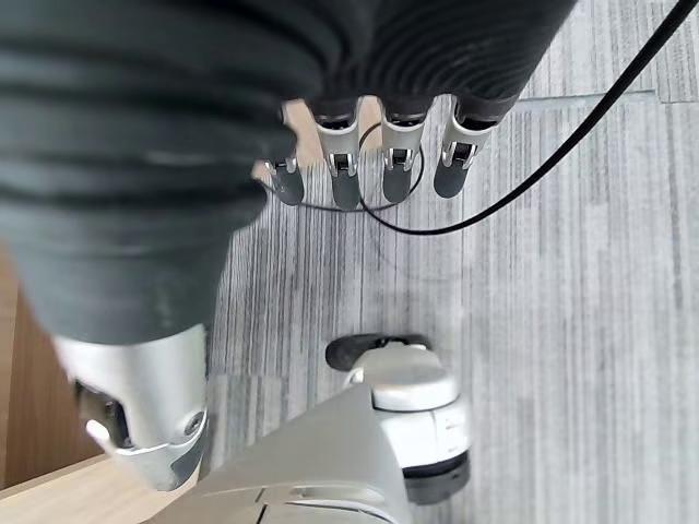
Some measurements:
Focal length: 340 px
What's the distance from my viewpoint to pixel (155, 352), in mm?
~76 millimetres
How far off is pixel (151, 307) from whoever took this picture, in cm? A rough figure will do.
~7 centimetres
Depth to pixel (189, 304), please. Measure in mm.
~71 millimetres
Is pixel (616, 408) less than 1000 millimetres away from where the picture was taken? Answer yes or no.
Yes
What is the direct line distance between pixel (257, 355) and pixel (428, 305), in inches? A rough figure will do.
~13 inches
